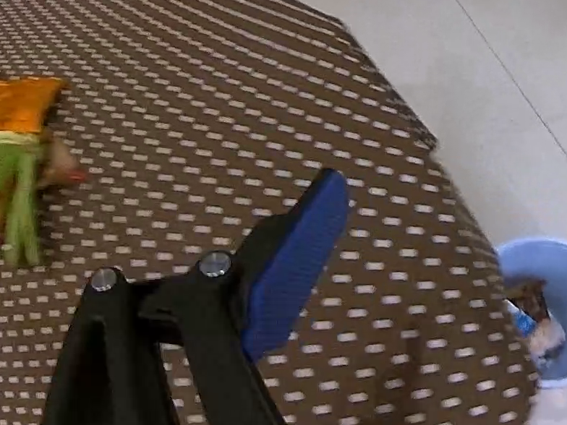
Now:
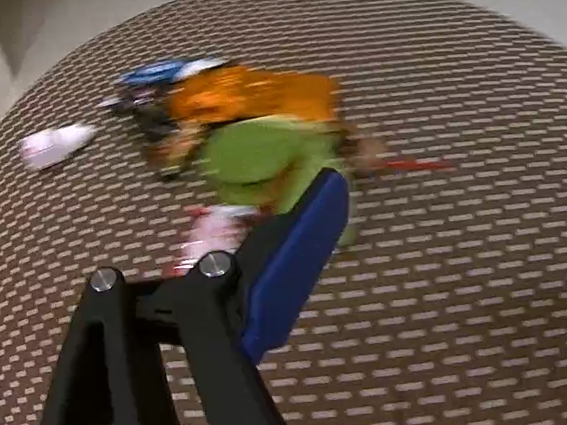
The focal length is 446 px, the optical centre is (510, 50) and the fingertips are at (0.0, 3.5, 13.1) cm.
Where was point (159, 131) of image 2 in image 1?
out of view
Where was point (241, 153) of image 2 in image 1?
out of view
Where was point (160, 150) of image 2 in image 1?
out of view
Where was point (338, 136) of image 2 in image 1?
[44, 148]
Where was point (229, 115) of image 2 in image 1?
out of view
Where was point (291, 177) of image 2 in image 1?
[15, 196]
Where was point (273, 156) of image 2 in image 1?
out of view
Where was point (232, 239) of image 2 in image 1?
out of view
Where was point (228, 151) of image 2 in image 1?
out of view
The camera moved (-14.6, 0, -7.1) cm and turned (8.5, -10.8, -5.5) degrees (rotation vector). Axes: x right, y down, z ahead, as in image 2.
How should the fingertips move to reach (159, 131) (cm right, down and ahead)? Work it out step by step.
Same point in image 1: out of view, so can't triangulate
Depth by eye ≈ 22.9 cm
Right of the camera ≈ -23.8 cm
Down from the camera ≈ 5.5 cm
From the fingertips = (right, down, depth) - fingertips = (-23.8, 5.5, 22.9) - (0.0, 3.5, 13.1) = (-23.8, 2.0, 9.8) cm
Between the fingers? no
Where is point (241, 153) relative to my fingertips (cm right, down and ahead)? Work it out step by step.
Same point in image 1: out of view, so can't triangulate
Depth by eye ≈ 21.0 cm
Right of the camera ≈ -14.9 cm
Down from the camera ≈ 5.7 cm
From the fingertips = (right, down, depth) - fingertips = (-14.9, 5.7, 21.0) - (0.0, 3.5, 13.1) = (-14.9, 2.2, 7.9) cm
Between the fingers? no
